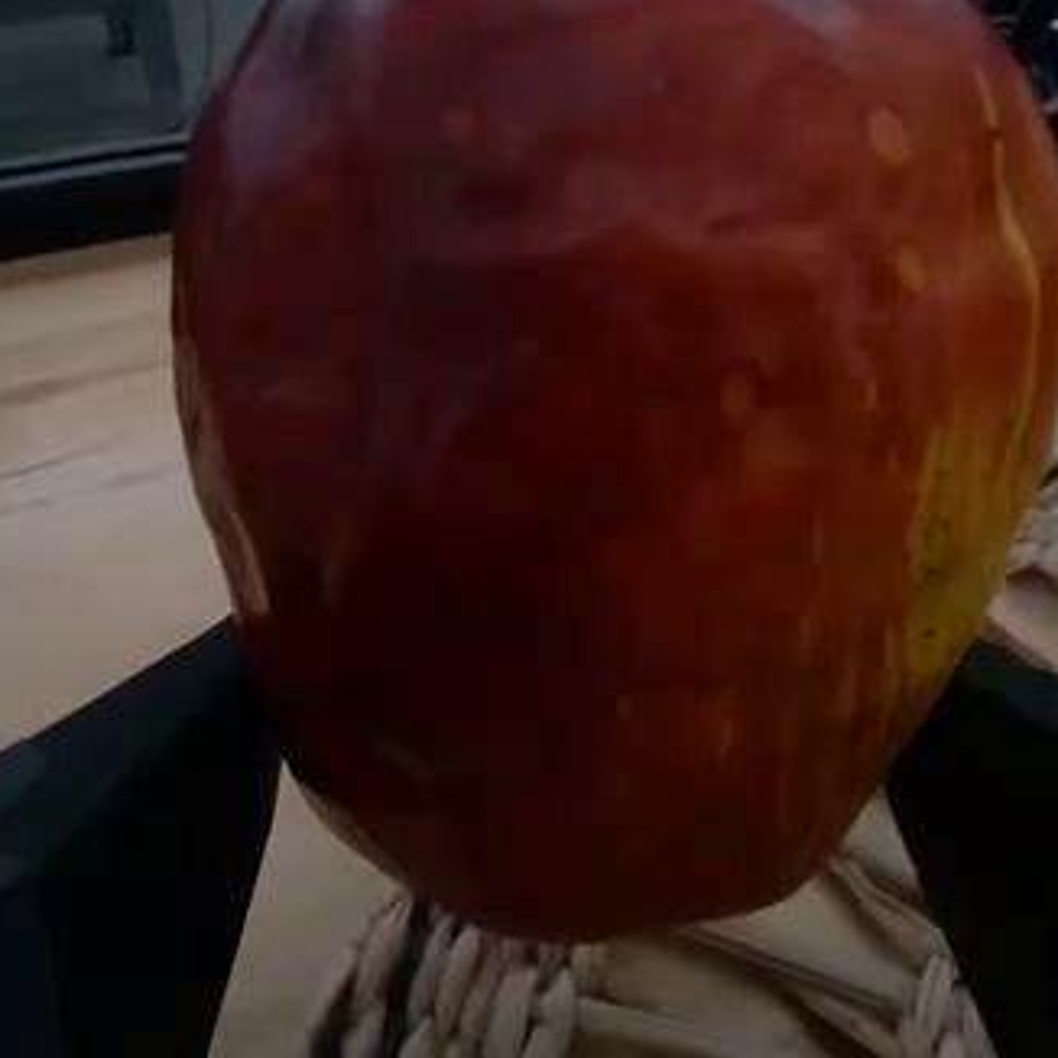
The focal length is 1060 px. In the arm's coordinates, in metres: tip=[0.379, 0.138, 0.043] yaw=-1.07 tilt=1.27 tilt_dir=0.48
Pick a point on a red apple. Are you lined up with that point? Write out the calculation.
Red apple: pixel (621, 407)
Going straight down, the gripper lands at: (591, 666)
Error right in the image ≈ -0.006 m (measured parallel to the ground, though from here the point appears right of the landing spot)
Error up in the image ≈ -0.024 m (measured parallel to the ground, though from here the point appears above the landing spot)
Image right, in the arm's axes = (cos(yaw), sin(yaw)) = (cos(-1.07), sin(-1.07)) = (0.480, -0.877)
Image up, in the arm's axes = (-sin(yaw), cos(yaw)) = (0.877, 0.480)
Move = error right × image right + error up × image up = -0.006 × (0.480, -0.877) + (-0.024) × (0.877, 0.480) = (-0.024, -0.006) m
Goal = tip + move = (0.379, 0.138) + (-0.024, -0.006) = (0.355, 0.132) m
Length of the move = √((-0.024)² + (-0.006)²) = 0.025 m
Lined up (within 0.02 m)? 0.025 ≥ 0.02, so no
